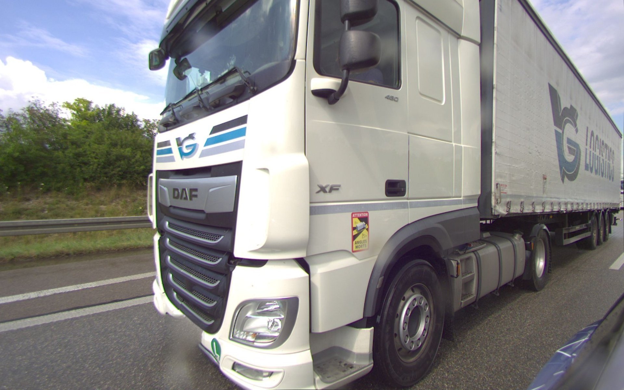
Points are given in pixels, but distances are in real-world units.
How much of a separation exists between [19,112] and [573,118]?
65.1ft

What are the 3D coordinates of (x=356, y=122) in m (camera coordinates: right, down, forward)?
(0.28, -0.39, 1.89)

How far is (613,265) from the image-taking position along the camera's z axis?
6758 mm

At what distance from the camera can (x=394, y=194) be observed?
230 centimetres

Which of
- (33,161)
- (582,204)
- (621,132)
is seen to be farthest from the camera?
(33,161)

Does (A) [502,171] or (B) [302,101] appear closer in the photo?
(B) [302,101]

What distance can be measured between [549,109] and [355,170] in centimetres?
489

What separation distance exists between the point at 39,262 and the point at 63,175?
8.23 m

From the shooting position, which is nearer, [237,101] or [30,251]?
[237,101]

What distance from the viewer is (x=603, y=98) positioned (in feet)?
27.6

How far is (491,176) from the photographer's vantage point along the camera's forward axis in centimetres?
365

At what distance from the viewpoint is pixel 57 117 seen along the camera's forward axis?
14802 millimetres

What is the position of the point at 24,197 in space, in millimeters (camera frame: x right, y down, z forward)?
(-10750, 234, 12231)

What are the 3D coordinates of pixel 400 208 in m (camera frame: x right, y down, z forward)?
(0.74, 0.13, 2.57)

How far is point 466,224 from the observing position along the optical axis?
5.10 m

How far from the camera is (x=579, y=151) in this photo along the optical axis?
661 cm

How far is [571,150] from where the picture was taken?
605 centimetres

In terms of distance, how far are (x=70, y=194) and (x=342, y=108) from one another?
15.2 meters

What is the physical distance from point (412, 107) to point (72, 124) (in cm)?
1738

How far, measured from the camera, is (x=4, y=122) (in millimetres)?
13925

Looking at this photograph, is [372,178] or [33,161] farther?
[33,161]

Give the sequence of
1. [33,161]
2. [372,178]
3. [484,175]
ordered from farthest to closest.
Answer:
[33,161]
[484,175]
[372,178]

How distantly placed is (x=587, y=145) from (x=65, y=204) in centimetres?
1665
